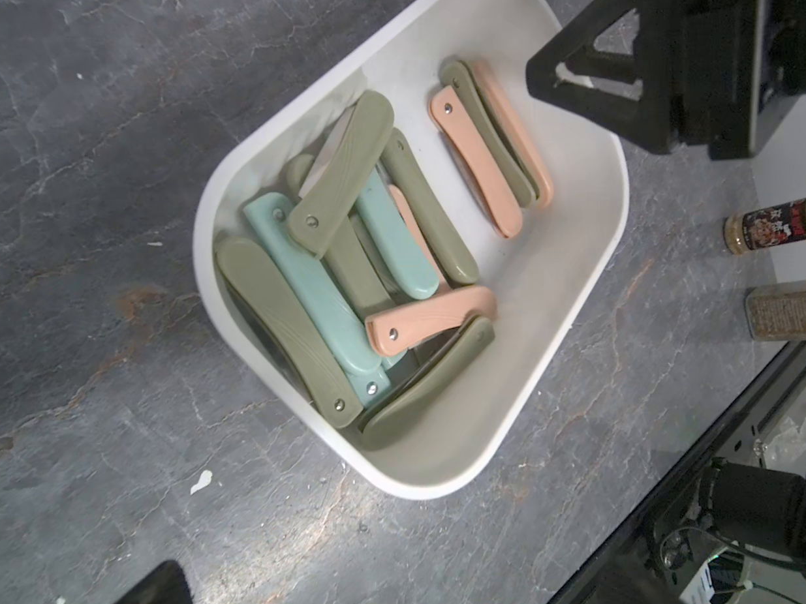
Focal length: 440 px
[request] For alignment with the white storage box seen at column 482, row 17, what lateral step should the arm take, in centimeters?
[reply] Around 5.2 cm to the right.
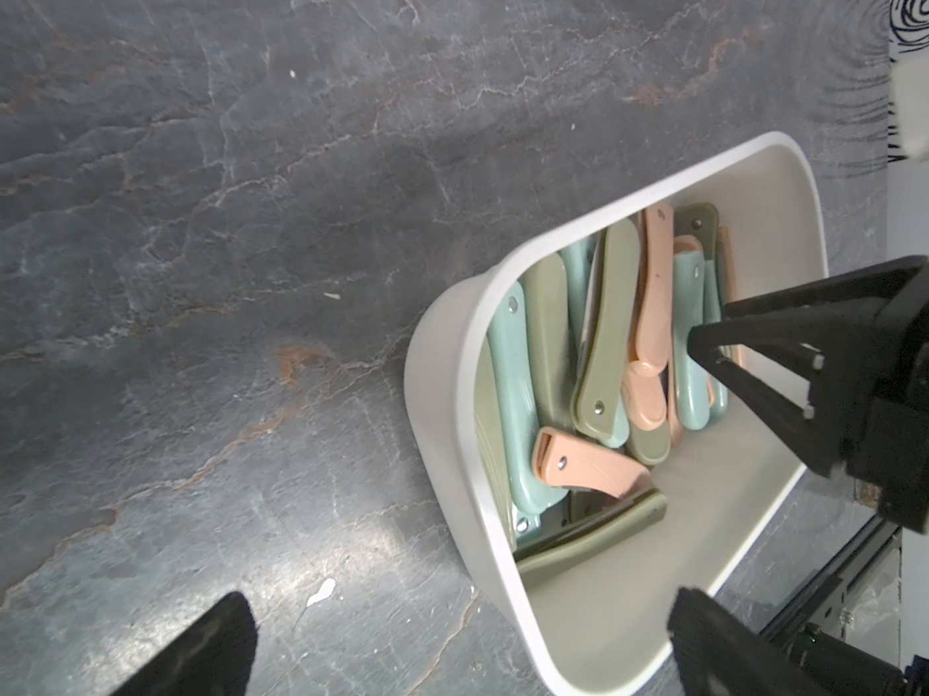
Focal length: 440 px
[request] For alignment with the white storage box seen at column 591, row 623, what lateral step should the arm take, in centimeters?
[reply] Around 5.5 cm to the right.
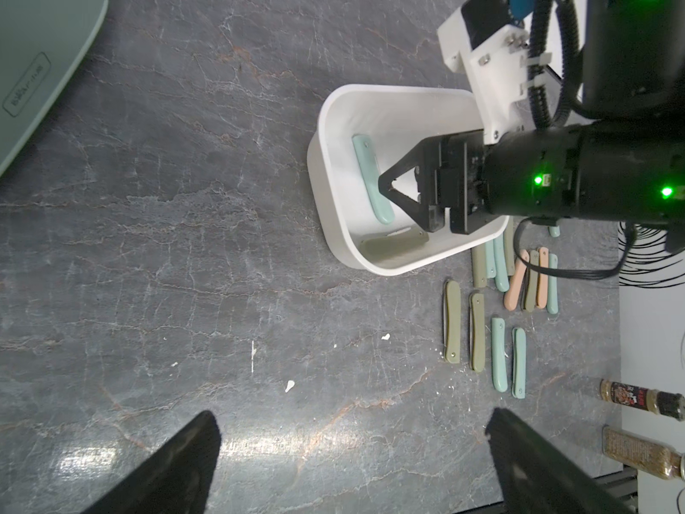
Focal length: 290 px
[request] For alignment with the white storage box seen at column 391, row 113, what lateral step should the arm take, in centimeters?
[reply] Around 4.3 cm to the right.
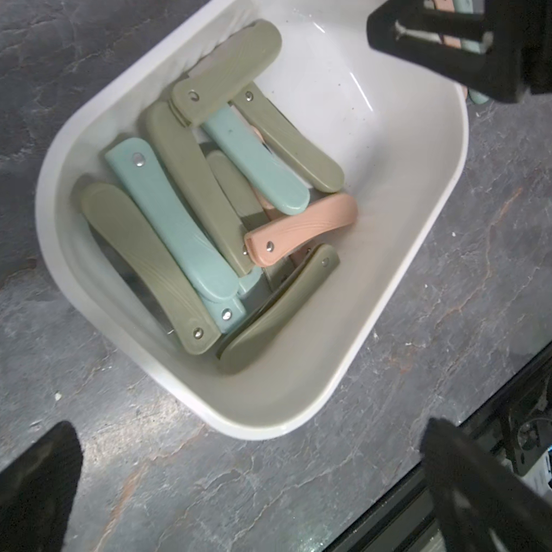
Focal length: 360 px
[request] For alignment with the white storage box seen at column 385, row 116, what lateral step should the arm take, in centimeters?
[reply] Around 10.7 cm to the right.
